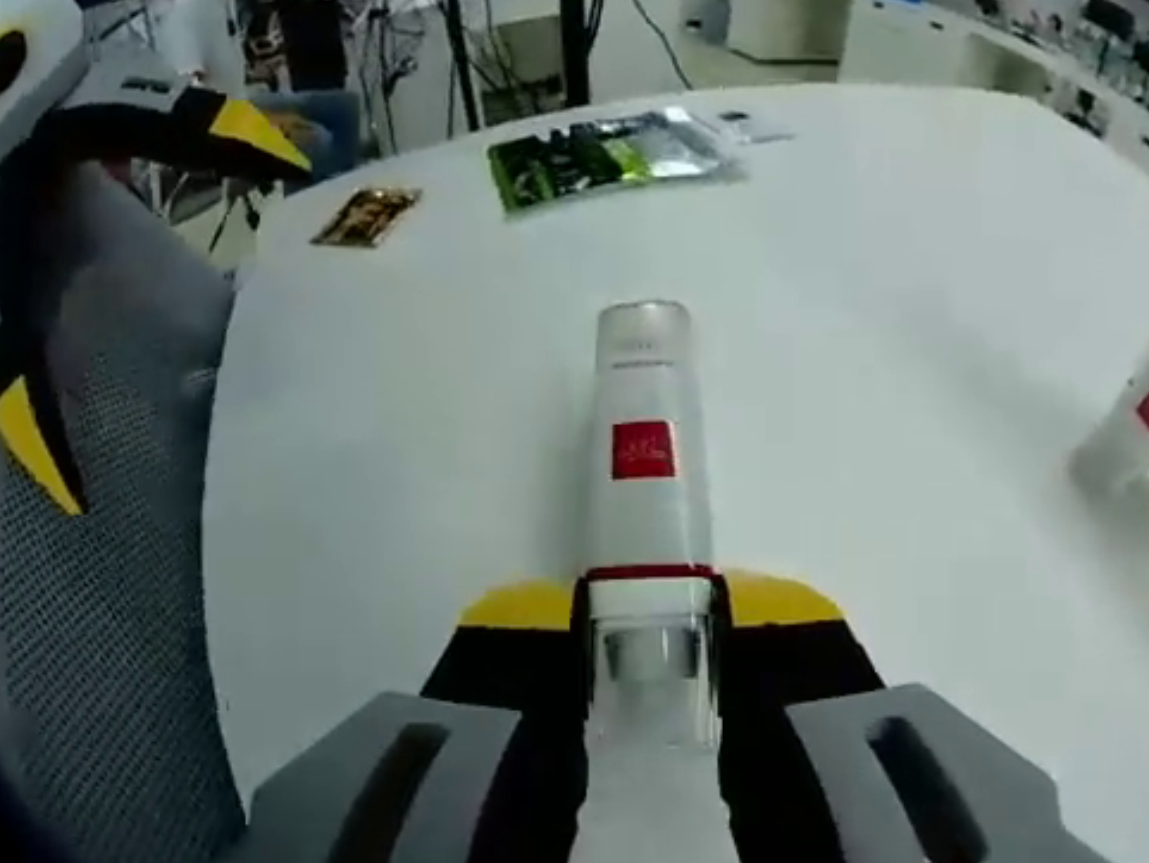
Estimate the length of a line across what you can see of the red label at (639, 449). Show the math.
Actual size ≈ 1.5 cm
Endpoints: (612, 451), (674, 448)
Size in the image = √((674 - 612)² + (451 - 448)²) = 62 px
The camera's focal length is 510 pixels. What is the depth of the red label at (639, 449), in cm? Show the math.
Distance from the camera = focal length · actual size / size in the image = 510 · 1.5 / 62 = 12.3 cm
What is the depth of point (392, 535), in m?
0.145
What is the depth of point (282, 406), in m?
0.179
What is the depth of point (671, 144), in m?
0.337
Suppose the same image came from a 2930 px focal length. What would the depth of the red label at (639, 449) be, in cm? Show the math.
Distance from the camera = focal length · actual size / size in the image = 2930 · 1.5 / 62 = 70.9 cm
